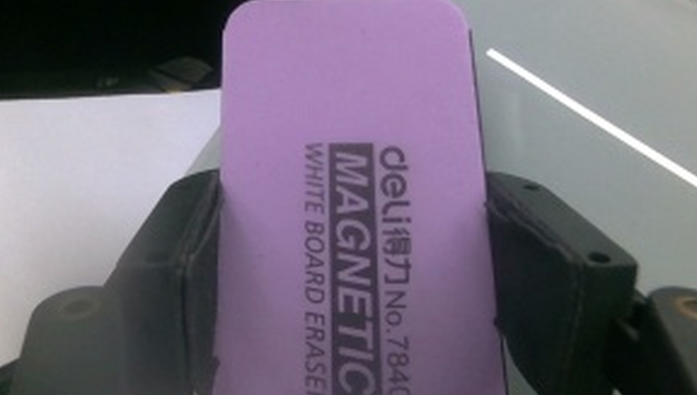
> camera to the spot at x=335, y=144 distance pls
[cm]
8.7
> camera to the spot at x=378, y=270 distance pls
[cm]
8.4
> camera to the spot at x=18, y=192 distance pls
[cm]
34.7
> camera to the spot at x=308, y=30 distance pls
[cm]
8.9
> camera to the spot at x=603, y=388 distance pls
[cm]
7.5
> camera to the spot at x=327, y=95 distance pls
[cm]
8.8
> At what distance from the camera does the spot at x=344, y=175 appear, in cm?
8.6
